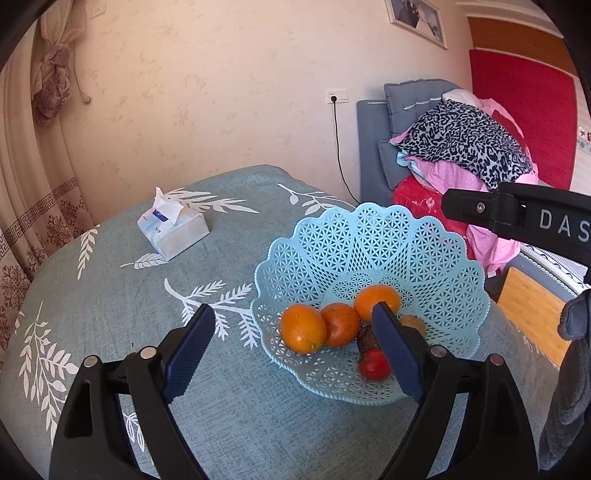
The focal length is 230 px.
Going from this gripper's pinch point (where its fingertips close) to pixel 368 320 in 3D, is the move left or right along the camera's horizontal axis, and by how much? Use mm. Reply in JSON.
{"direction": "right", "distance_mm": 66}

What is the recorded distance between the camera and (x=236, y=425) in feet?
0.449

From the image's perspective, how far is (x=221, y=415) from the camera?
144 millimetres

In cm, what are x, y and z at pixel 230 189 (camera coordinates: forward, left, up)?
(48.4, 13.9, 12.2)

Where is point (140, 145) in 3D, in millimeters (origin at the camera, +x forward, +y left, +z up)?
(821, 717, 464)

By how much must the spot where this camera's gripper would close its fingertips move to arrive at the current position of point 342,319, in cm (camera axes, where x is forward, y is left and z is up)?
(4.7, -4.1, -2.7)

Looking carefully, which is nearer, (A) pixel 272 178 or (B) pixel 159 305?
(B) pixel 159 305

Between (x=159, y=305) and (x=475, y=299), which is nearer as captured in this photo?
(x=475, y=299)

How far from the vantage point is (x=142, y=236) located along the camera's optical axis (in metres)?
0.385

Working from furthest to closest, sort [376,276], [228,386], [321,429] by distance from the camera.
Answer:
[376,276] → [228,386] → [321,429]

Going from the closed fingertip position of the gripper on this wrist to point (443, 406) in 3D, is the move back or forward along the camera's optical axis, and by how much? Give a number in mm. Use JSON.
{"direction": "back", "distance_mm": 90}

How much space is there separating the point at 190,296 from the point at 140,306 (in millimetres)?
80

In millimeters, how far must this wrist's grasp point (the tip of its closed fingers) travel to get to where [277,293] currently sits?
87

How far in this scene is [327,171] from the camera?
1.422 metres

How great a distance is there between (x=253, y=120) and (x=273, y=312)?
1119mm

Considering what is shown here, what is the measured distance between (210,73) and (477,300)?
1.229 metres

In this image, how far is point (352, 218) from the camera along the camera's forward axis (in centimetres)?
26.3

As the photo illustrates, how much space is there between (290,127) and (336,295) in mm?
1165

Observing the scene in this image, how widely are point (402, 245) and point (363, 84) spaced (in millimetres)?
1499

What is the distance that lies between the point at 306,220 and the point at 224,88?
40.66 inches

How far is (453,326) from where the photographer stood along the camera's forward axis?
0.153 m

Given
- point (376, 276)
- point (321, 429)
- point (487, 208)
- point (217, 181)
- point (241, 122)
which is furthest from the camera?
point (241, 122)

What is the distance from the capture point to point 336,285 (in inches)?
9.69

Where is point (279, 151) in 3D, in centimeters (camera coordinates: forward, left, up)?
(119.8, 7.7, 51.8)

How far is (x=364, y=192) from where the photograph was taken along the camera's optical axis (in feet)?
5.242

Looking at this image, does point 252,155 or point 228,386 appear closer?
point 228,386

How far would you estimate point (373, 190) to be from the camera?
4.945 ft
